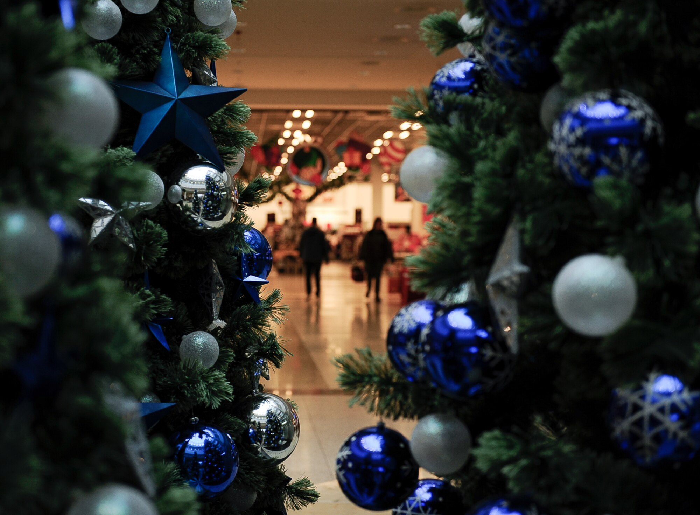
Depth of the silver faceted star ornament at pixel (506, 284) from the viewer? Give it in cm. A rough figure will do.
=> 144 cm
How wide is the silver bauble at pixel (594, 294) where the fingers would close on it? Give it in cm. A rough figure will do.
=> 11 cm
how wide the blue glass ball ornament at pixel (605, 137) is? Give it in cm. A rough figure will do.
=> 15 cm
What's the z-distance of the blue glass ball ornament at pixel (605, 137) from the camera? Give it in cm. A rough figure will do.
=> 130 cm
